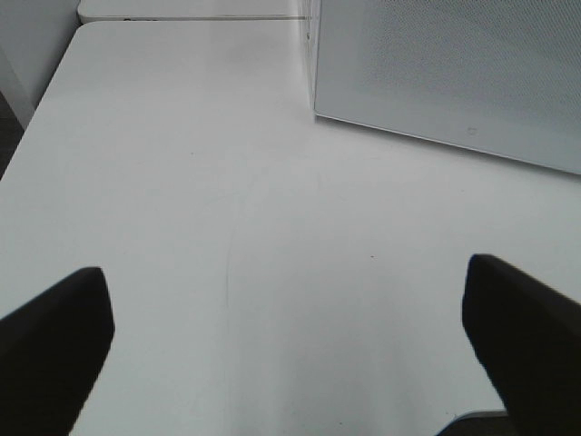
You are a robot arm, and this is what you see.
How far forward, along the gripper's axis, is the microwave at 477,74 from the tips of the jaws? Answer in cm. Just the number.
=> 34.5
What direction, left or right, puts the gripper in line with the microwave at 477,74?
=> right
